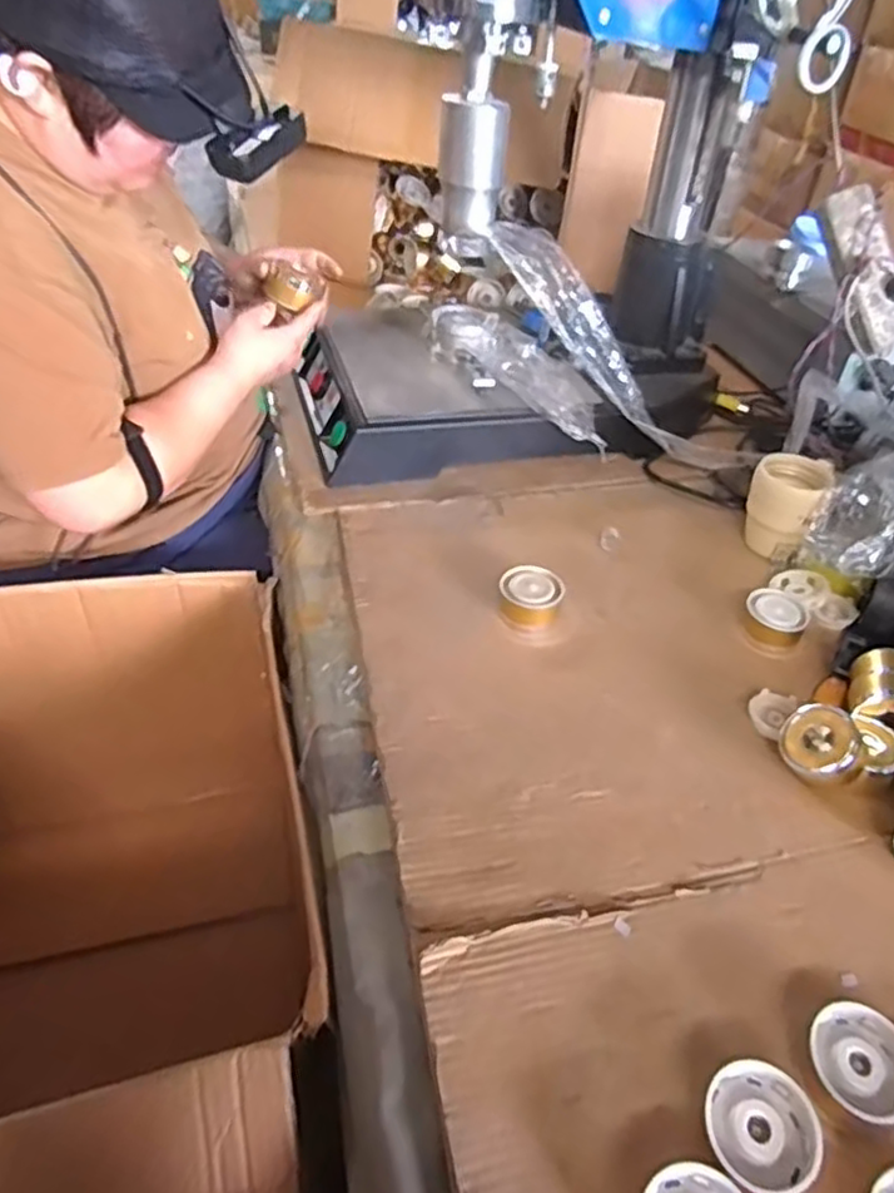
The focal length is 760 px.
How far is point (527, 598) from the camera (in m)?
0.797
